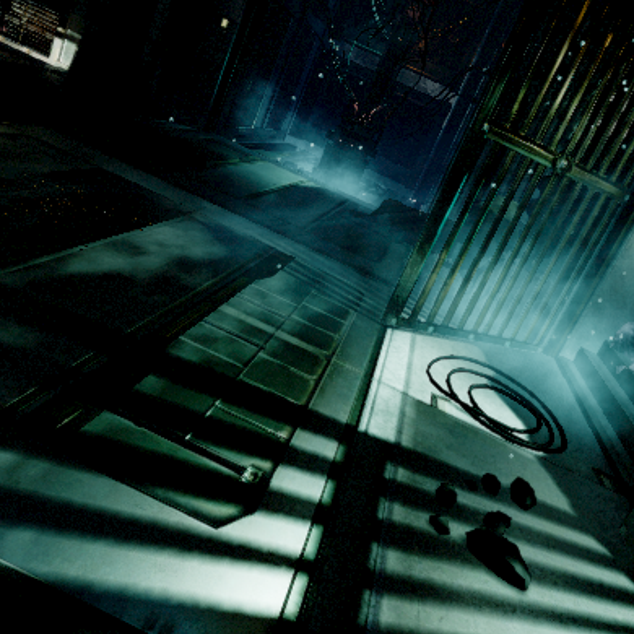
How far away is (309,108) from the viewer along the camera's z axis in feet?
35.9

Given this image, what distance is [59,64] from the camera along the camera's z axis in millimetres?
7974

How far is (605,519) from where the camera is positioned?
2.55 m

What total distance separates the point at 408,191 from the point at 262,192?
6213 mm

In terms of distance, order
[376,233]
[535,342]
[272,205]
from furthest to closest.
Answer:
[376,233]
[272,205]
[535,342]

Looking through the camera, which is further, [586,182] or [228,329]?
[586,182]

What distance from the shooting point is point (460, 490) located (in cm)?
233

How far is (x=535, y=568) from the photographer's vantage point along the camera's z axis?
6.80ft

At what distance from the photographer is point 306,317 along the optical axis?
330 cm

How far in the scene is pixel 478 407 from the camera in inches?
120

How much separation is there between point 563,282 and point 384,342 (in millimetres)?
1922

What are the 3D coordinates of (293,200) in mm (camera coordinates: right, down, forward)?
(-262, -1382, 5988)

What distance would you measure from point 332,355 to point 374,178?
901 cm

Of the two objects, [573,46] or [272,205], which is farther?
[573,46]

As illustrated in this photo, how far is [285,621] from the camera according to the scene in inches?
60.6

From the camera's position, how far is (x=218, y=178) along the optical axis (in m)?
5.57

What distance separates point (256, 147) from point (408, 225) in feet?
13.7

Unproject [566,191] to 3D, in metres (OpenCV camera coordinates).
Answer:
(2.12, -1.08, 4.13)

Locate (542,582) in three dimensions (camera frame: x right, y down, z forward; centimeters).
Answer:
(85, 97, 202)

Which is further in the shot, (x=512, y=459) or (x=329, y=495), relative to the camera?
(x=512, y=459)

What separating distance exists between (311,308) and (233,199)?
211 cm

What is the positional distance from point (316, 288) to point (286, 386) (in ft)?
4.52

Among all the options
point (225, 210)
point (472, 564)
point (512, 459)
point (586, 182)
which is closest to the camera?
point (472, 564)
